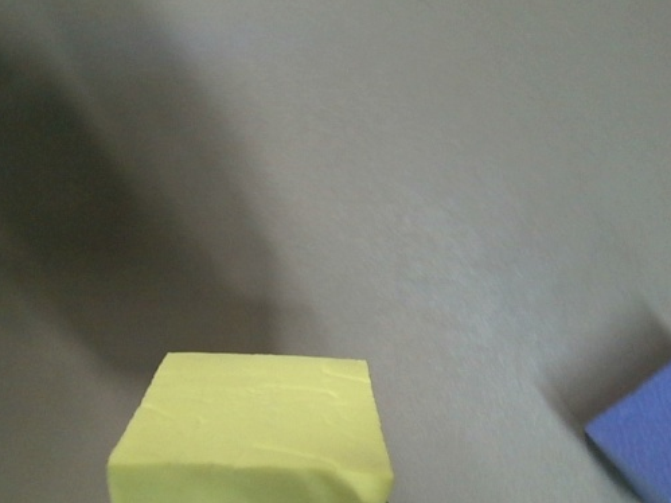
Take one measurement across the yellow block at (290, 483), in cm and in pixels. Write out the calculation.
Real size ≈ 5.9 cm
Edge pixels: (109, 483), (390, 483)
Apparent size = 390 − 109 = 281 px
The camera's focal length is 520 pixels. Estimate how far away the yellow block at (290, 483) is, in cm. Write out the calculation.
Distance from the camera = focal length × real size ÷ apparent size = 520 × 5.9 ÷ 281 = 10.9 cm
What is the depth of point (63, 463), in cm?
24.7
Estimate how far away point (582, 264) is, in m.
0.22
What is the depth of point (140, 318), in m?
0.23
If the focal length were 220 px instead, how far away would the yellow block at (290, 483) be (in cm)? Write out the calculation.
Distance from the camera = focal length × real size ÷ apparent size = 220 × 5.9 ÷ 281 = 4.6 cm
